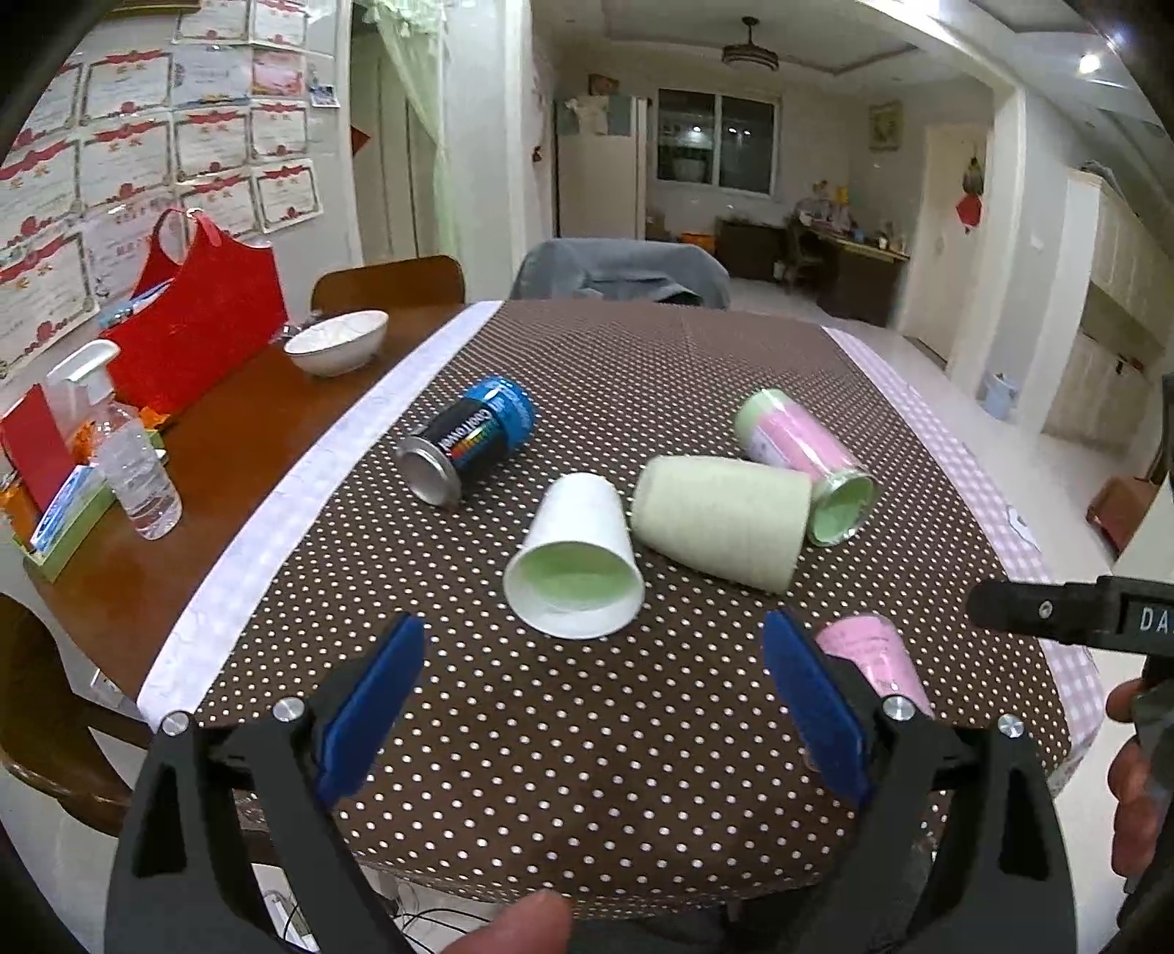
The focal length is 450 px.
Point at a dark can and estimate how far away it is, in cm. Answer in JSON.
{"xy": [469, 444], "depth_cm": 32.5}
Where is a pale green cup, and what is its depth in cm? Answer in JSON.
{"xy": [723, 521], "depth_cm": 25.4}
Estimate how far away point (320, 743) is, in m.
0.062
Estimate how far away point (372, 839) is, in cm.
15.2
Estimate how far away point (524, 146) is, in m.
1.887
